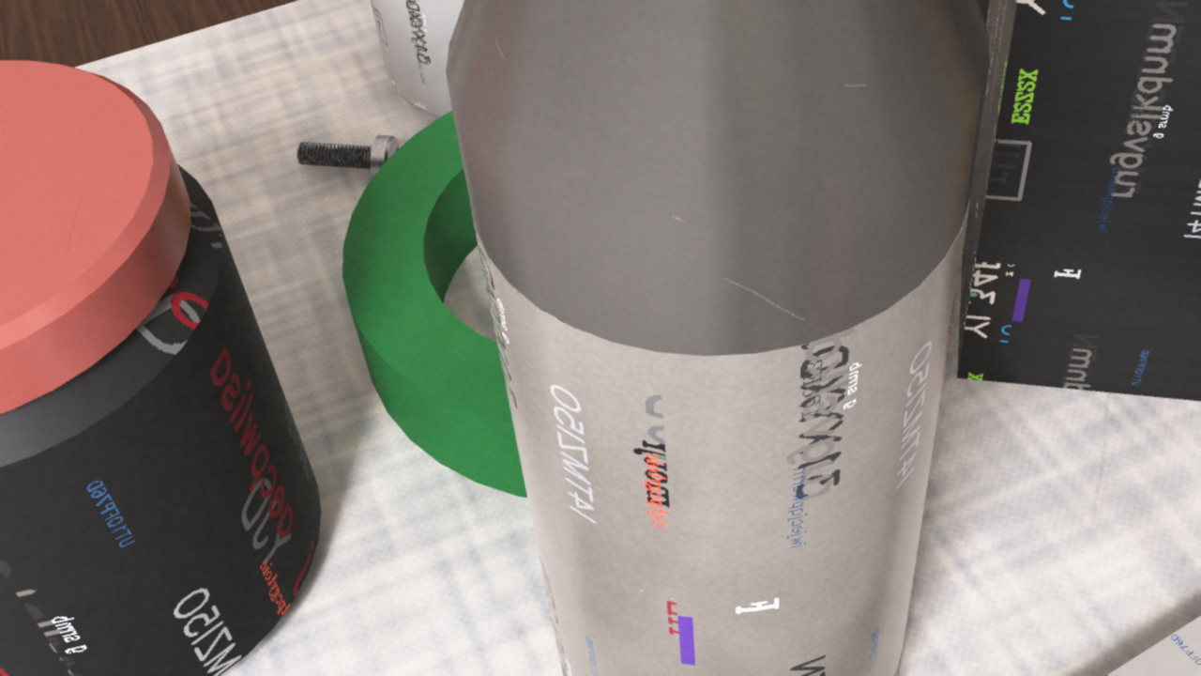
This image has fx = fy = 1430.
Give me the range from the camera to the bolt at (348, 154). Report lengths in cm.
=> approximately 35.6 cm
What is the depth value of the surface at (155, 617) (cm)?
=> approximately 24.2 cm
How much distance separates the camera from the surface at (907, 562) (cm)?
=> approximately 21.4 cm
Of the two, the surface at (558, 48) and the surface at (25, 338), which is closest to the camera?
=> the surface at (558, 48)
